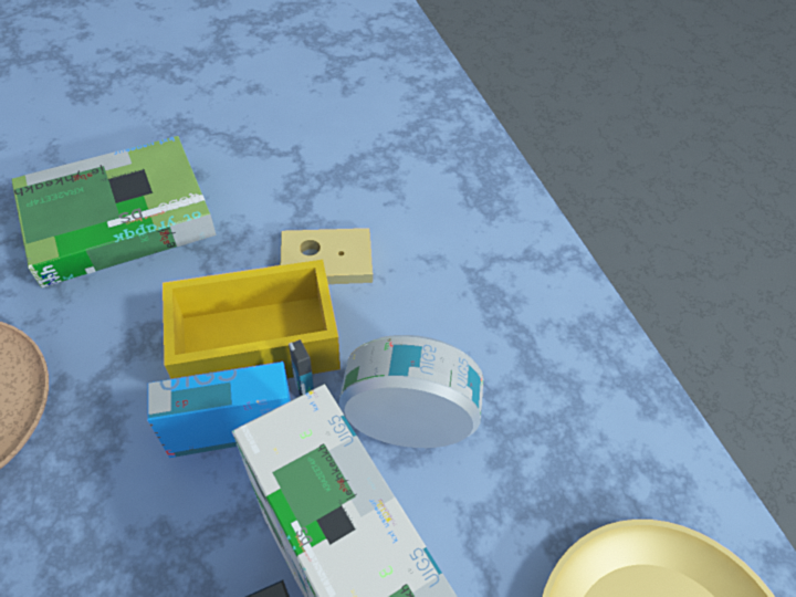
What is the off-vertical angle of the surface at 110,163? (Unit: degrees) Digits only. 90
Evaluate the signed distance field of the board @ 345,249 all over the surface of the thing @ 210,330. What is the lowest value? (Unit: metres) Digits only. 0.009
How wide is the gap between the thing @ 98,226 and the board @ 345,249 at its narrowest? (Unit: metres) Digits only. 0.053
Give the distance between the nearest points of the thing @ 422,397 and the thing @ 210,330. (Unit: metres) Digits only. 0.021
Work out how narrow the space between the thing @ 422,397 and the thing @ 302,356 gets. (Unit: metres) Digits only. 0.021
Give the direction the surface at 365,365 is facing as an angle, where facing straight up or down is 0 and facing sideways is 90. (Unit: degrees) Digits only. 42
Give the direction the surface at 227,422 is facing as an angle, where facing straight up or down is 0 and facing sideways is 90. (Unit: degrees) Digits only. 90
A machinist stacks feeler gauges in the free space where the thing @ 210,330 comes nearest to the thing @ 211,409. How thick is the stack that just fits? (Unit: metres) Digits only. 0.018
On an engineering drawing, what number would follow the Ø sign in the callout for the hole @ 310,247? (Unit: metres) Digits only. 0.016
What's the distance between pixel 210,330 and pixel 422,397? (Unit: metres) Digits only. 0.180
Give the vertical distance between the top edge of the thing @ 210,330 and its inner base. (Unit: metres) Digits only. 0.035
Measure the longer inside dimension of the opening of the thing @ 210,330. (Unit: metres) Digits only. 0.096
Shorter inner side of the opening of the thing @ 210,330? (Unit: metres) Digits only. 0.053
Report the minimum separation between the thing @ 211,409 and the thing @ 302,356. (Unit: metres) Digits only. 0.007
